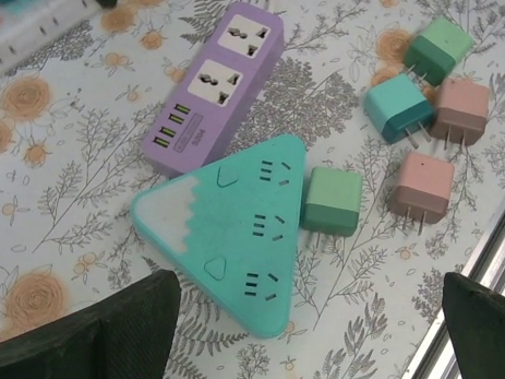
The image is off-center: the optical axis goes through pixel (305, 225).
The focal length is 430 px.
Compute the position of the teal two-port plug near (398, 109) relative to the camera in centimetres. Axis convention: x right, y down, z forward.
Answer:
(7.5, -9.4, 34.4)
